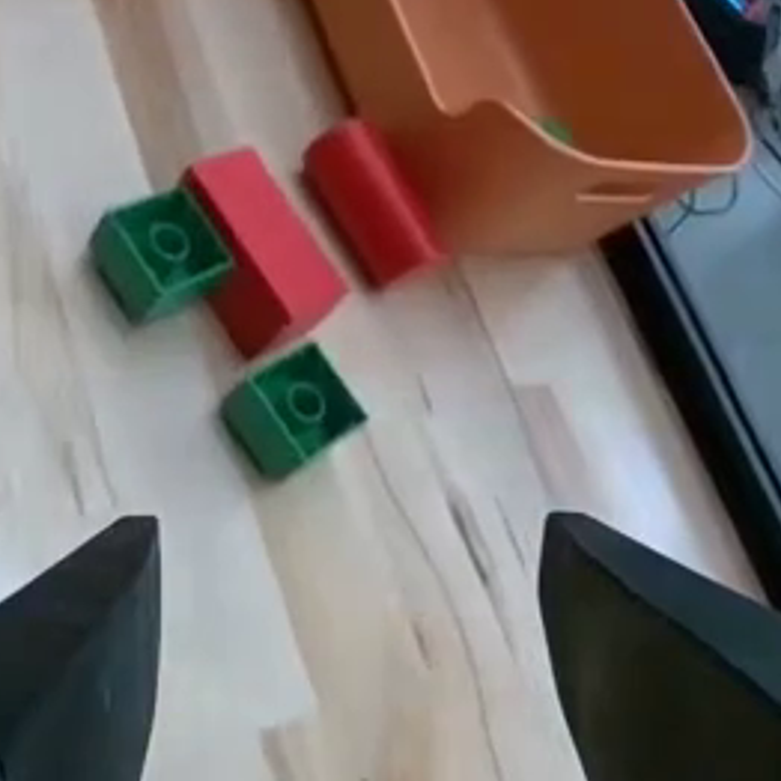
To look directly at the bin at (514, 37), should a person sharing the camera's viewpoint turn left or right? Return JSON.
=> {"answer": "right"}
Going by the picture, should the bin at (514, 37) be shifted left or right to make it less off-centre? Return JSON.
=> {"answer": "left"}
